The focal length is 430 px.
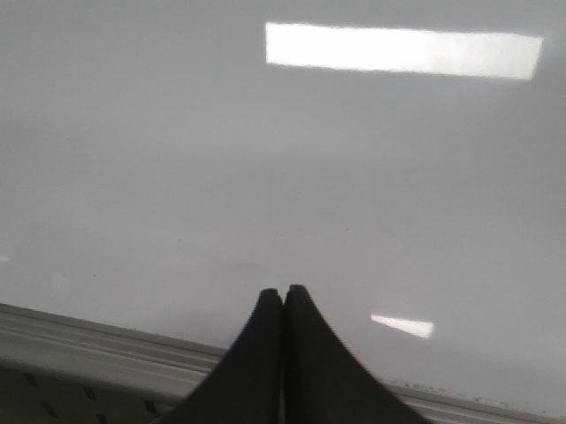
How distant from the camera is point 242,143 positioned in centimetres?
16.9

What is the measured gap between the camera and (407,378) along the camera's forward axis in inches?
6.01

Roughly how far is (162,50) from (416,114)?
10.3 centimetres

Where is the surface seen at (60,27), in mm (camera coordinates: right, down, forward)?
(-91, -70, 175)

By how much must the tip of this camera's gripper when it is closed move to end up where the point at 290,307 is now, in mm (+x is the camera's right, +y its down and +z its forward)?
(0, -7, -17)

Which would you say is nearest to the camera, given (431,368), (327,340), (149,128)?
(327,340)

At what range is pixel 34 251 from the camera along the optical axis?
6.90 inches

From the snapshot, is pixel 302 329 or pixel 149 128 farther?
pixel 149 128

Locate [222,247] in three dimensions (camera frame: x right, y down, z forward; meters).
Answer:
(-0.025, 0.017, 0.167)

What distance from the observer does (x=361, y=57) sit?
0.549ft

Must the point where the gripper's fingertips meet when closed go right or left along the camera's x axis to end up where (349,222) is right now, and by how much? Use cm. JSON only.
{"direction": "right", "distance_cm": 2.3}

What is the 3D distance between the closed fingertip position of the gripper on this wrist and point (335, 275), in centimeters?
4.8

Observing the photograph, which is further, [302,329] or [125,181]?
[125,181]

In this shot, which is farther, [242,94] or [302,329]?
[242,94]

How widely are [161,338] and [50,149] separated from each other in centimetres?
8.7

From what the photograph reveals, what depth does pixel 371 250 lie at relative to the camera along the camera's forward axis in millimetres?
161

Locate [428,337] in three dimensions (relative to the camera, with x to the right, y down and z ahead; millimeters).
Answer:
(51, 48, 155)

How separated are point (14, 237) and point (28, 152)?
0.114 feet

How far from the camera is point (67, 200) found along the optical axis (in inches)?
6.86

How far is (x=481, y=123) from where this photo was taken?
16.1cm

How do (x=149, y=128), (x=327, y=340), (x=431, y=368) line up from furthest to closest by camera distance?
1. (x=149, y=128)
2. (x=431, y=368)
3. (x=327, y=340)

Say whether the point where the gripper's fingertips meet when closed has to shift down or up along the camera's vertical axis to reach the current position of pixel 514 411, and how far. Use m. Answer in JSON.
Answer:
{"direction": "down", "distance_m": 0.038}

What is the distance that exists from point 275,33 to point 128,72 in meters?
0.061

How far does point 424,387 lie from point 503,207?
70 millimetres

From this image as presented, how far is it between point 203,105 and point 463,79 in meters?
0.100

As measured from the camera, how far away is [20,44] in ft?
0.576

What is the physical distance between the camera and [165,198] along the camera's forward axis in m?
0.171
